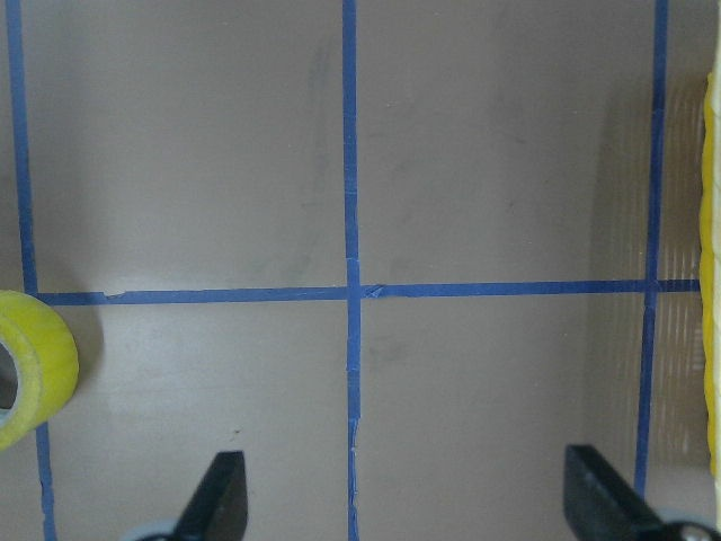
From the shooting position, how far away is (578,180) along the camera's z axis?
405 millimetres

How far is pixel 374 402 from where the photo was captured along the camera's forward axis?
418 mm

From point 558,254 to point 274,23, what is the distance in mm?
277

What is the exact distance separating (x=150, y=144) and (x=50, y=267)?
0.121 metres

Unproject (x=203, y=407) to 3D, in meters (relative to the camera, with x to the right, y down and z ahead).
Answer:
(-0.125, 0.106, 0.412)

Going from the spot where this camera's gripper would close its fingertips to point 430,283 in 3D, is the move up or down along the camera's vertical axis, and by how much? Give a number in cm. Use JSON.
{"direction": "up", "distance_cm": 4.9}

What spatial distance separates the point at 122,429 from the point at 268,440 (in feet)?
0.378

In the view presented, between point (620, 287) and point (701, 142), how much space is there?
128 millimetres

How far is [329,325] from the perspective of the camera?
0.409 meters

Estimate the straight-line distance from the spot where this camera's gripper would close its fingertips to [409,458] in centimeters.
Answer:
28.1

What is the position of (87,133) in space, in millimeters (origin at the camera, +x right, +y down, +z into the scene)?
(-202, -102, 385)

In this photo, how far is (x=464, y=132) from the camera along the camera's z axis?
1.302ft

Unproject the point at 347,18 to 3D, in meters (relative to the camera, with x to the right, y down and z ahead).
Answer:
(-0.011, -0.186, 0.383)

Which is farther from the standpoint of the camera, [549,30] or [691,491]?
[691,491]

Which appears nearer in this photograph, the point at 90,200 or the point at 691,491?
the point at 90,200

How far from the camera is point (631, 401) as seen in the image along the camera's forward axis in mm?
428

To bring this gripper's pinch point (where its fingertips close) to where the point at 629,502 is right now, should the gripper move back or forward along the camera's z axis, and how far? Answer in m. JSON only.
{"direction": "back", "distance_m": 0.046}

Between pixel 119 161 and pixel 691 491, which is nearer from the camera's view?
pixel 119 161

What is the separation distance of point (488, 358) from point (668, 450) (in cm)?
17.4

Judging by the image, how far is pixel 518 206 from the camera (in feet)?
1.330

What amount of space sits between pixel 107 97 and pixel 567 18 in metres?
0.346

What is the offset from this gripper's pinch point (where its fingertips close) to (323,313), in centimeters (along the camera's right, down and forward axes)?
(-4.2, -2.5, 24.7)

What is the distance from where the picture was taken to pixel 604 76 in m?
0.397

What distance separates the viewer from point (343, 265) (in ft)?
1.326

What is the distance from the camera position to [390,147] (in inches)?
15.57
